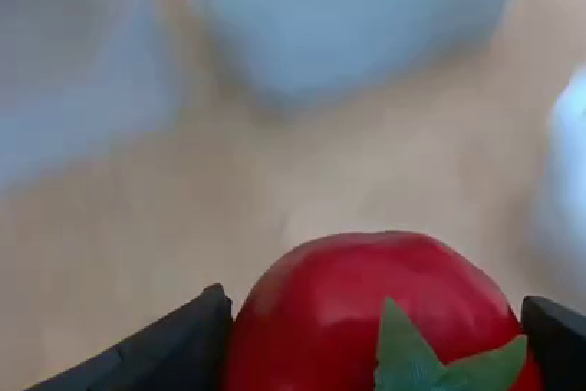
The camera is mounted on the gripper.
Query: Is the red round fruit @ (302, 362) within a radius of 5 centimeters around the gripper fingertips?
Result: Yes.
